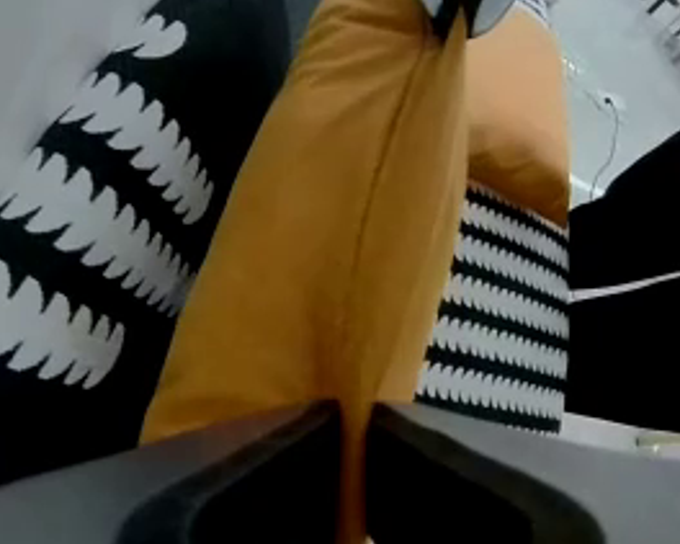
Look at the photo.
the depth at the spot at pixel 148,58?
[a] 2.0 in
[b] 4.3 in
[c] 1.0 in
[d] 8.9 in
d
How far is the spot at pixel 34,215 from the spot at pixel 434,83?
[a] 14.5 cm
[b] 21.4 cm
b
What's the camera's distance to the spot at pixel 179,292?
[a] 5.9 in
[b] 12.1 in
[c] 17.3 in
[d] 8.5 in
b
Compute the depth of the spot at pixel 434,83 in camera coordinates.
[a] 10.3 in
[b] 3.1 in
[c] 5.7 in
c
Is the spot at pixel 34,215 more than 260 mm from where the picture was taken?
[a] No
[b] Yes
a
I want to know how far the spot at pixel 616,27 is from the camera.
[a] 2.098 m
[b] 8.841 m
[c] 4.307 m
a
